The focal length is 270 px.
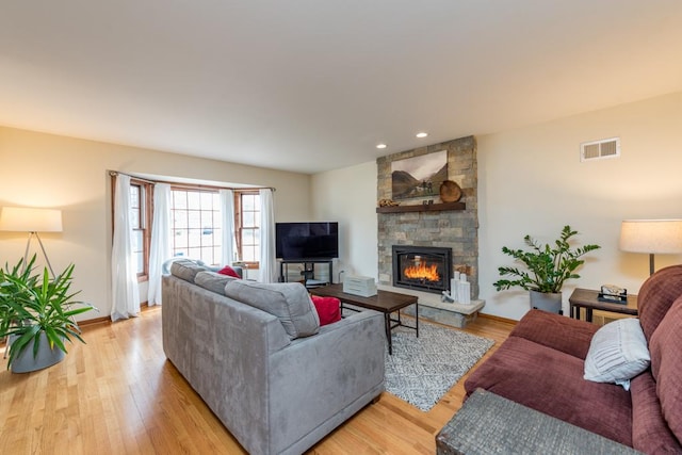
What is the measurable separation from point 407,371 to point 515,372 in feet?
3.74

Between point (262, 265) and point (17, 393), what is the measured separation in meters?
3.33

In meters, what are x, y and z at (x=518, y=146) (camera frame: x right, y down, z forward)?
(2.17, -0.99, 3.37)

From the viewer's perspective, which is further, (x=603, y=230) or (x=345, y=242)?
(x=345, y=242)

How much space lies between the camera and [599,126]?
2.87m

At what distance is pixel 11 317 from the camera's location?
2410 millimetres

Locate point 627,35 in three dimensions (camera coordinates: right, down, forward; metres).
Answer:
(1.78, -1.19, 1.71)

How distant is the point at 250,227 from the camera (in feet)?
18.0

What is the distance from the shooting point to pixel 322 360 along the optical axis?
1.58 metres

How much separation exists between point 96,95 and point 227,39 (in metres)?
1.56

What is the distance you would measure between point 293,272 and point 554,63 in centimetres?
478

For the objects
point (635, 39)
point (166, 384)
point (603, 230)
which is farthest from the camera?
point (603, 230)

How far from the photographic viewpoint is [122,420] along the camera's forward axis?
1841mm

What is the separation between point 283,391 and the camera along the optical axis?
55.1 inches

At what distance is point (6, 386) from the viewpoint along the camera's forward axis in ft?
7.30

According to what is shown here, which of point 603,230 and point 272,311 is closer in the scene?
point 272,311

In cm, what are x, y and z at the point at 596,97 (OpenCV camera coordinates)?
(238, -121, 257)

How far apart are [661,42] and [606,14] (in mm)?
634

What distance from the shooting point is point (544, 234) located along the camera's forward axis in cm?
322

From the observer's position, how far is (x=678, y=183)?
2512mm

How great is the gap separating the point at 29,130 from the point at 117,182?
95 centimetres

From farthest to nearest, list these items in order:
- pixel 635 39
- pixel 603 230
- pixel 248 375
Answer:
pixel 603 230, pixel 635 39, pixel 248 375

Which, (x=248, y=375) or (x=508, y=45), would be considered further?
(x=508, y=45)
